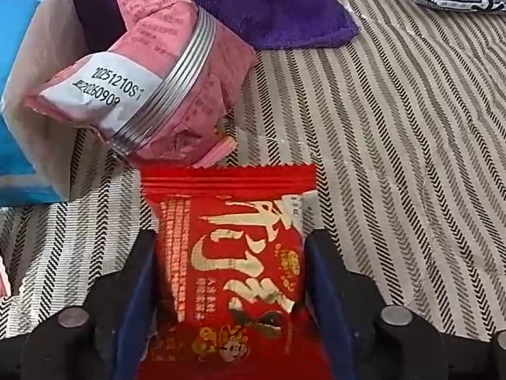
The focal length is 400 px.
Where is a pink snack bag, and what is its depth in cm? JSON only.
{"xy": [158, 93], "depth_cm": 11.8}
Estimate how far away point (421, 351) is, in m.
0.06
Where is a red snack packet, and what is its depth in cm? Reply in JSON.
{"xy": [238, 334], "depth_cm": 9.5}
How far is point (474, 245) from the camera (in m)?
0.12
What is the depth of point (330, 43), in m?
0.19
